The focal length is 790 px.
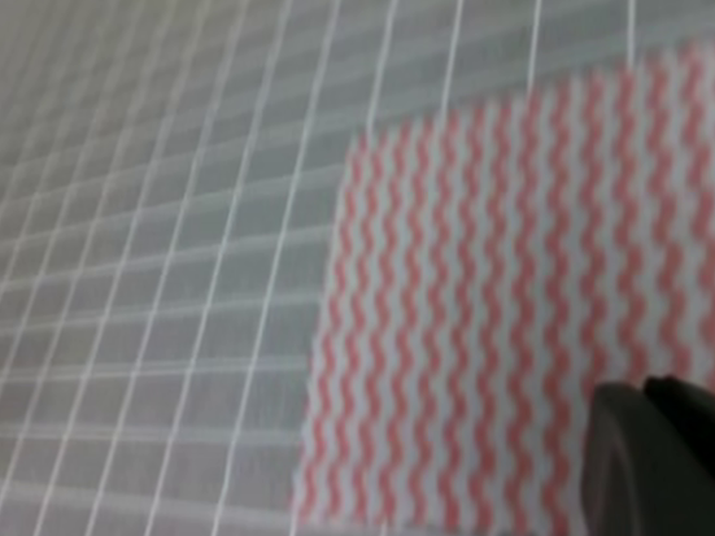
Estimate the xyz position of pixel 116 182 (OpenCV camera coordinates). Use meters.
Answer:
(-0.176, -0.062, 0.572)

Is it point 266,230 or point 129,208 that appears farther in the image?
point 129,208

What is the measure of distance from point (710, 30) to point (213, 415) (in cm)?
29.3

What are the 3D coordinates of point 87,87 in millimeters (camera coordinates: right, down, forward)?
(-228, -152, 664)

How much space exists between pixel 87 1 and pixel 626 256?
61.1 cm

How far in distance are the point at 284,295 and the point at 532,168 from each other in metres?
0.144

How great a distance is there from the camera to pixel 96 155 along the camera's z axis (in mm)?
604

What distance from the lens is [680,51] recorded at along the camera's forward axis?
34.2 centimetres

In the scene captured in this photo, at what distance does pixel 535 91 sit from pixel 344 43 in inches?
5.95

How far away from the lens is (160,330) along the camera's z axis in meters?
0.467

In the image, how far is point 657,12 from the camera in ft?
1.180

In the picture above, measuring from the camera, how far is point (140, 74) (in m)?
0.620

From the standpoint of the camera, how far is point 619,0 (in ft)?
1.233

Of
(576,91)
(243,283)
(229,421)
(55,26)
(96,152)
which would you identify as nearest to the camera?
(576,91)

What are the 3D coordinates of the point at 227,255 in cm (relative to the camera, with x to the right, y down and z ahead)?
(-7.6, -0.8, 46.1)

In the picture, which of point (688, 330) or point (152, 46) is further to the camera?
point (152, 46)

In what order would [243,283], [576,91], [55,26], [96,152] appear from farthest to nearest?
[55,26]
[96,152]
[243,283]
[576,91]

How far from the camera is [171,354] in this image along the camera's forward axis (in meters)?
0.450

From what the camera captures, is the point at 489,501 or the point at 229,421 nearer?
the point at 489,501

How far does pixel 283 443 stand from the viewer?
0.374 m

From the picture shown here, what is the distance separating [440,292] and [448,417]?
5.9cm

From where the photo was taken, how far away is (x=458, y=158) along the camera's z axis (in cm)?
38.7

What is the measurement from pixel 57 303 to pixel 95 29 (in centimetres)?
28.8
